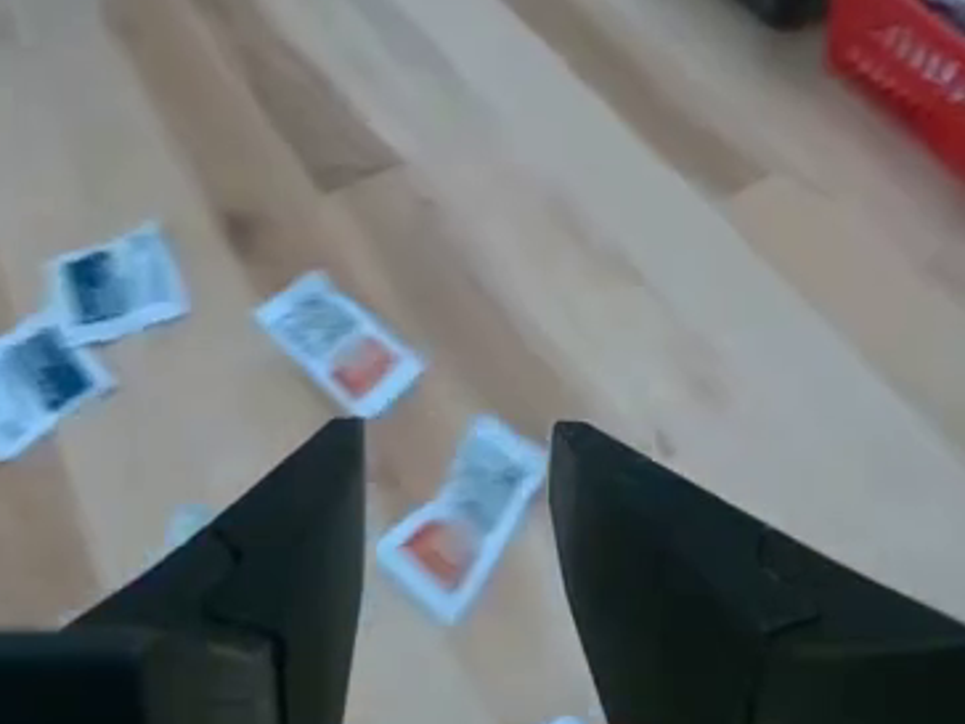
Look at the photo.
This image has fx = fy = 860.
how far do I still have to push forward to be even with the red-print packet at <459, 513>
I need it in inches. 5.4
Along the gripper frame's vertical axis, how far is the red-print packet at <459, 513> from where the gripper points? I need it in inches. 4.1 down
